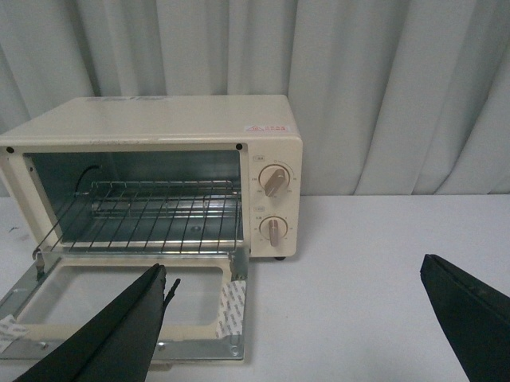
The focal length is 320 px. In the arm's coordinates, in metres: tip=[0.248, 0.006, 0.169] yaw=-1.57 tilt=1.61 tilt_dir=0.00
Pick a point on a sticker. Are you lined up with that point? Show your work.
Sticker: at (229, 325)
Going straight down, the gripper lands: below the image
Gap right in the image ≈ -0.039 m
Gap up in the image ≈ 0.161 m
Image right, in the arm's axes = (cos(yaw), sin(yaw)) = (cos(-1.57), sin(-1.57)) = (0.001, -1.000)
Image up, in the arm's axes = (-sin(yaw), cos(yaw)) = (1.000, 0.001)
Move = gap right * image right + gap up * image up = -0.039 * (0.001, -1.000) + 0.161 * (1.000, 0.001) = (0.161, 0.039) m
New position = tip + move = (0.248, 0.006) + (0.161, 0.039) = (0.409, 0.045) m
Distance to move = sqrt(0.161^2 + 0.039^2) = 0.166 m
Lined up (within 0.02 m)? 0.166 >= 0.02, so no
